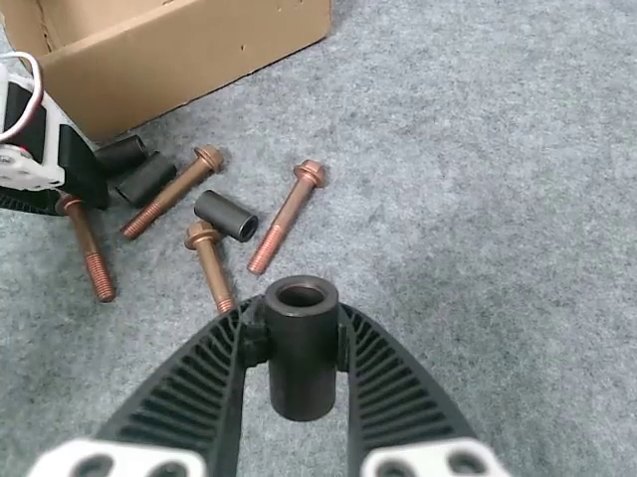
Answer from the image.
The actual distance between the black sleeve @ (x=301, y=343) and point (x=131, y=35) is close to 0.226 meters.
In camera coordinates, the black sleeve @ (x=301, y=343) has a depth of 0.115 meters.
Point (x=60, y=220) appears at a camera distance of 0.280 meters.
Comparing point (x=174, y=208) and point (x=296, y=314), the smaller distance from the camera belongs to point (x=296, y=314).
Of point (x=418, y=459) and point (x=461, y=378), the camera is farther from point (x=461, y=378).
